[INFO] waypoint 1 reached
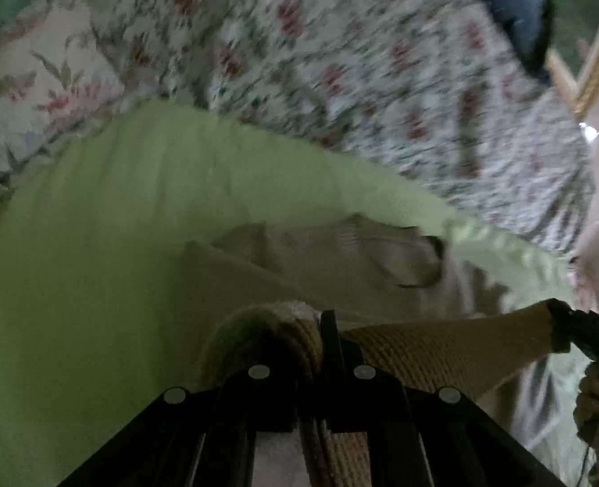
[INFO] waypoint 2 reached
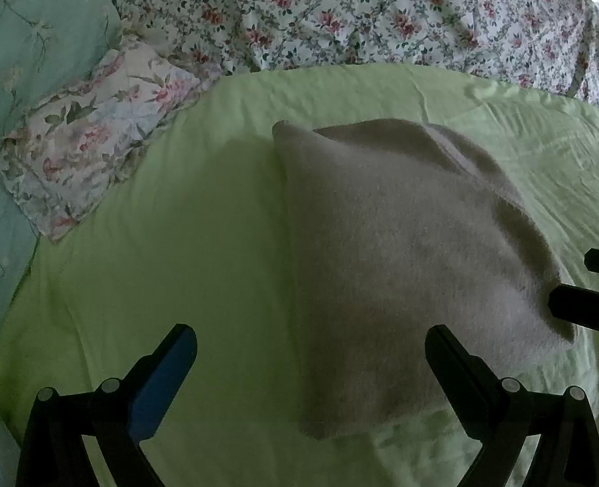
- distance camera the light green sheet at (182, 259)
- That's 26.9 centimetres.
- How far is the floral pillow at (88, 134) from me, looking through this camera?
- The floral pillow at (88, 134) sits about 31.7 centimetres away.
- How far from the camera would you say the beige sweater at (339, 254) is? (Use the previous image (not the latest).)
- About 27.8 centimetres from the camera.
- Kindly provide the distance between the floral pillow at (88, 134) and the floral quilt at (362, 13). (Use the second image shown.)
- It's about 52.3 centimetres.
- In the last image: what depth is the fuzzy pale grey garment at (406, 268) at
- 16.3 centimetres, roughly.
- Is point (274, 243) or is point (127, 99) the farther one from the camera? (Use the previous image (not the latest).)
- The farther one is point (127, 99).
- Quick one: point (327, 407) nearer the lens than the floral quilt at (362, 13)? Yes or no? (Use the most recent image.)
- yes
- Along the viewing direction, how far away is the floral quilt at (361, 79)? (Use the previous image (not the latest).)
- The floral quilt at (361, 79) sits about 32.2 centimetres away.
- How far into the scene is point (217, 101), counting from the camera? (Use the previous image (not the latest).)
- Around 33.9 centimetres.
